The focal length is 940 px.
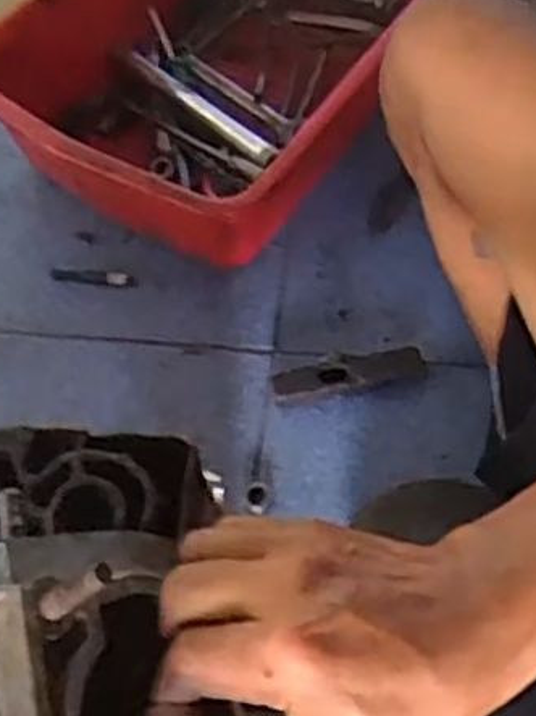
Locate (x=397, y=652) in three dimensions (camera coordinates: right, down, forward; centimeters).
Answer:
(4.2, 9.2, 31.4)

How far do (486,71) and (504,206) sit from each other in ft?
0.248

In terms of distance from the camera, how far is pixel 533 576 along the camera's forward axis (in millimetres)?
338

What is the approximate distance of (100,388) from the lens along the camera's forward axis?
0.858 meters

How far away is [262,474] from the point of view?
0.805 metres

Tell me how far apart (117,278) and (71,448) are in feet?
1.290

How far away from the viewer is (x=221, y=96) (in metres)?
0.958

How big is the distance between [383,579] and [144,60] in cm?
78.5

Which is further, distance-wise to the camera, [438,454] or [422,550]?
[438,454]

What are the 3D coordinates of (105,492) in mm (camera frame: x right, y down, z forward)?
(-86, 70, 517)

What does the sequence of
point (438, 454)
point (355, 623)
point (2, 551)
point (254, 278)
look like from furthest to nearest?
1. point (254, 278)
2. point (438, 454)
3. point (2, 551)
4. point (355, 623)

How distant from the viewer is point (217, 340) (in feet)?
2.875

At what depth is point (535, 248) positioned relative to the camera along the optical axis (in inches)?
19.90

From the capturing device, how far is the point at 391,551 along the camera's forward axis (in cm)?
34.8

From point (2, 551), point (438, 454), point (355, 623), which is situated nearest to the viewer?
point (355, 623)

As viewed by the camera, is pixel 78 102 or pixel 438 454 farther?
pixel 78 102

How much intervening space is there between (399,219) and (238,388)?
0.257 m

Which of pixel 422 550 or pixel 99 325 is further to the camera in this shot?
pixel 99 325

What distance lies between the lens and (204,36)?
3.376 feet

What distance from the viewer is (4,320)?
0.896m

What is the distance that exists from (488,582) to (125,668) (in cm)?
16.0

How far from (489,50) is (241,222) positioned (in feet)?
1.022

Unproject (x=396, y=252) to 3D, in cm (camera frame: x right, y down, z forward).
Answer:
(12.4, -10.2, 90.1)
